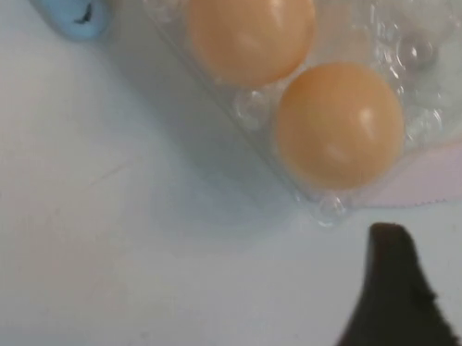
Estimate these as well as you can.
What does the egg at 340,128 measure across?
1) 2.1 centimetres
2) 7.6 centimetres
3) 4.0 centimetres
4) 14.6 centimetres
3)
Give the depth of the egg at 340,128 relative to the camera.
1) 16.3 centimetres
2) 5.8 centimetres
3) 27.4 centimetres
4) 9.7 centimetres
1)
